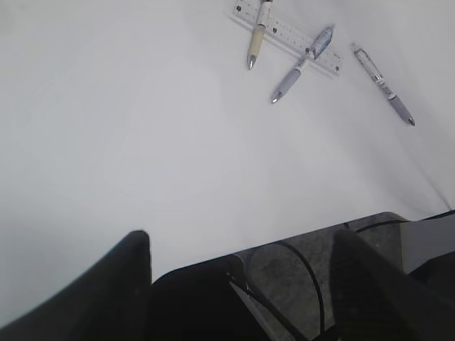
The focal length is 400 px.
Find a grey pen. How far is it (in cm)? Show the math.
Position in the image: (360, 52)
Endpoints: (352, 43), (413, 125)
Size in pixels = sqrt((413 - 352)**2 + (125 - 43)**2) = 102 px
Physical size ~ 15.2 cm
Distance = focal length * physical size / size in pixels = 400 * 15.2 / 102 = 59.6 cm
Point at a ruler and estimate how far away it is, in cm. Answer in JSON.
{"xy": [285, 36], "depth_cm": 50.1}
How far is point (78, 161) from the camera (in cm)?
36.8
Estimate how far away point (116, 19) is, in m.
0.40
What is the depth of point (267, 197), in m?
0.47
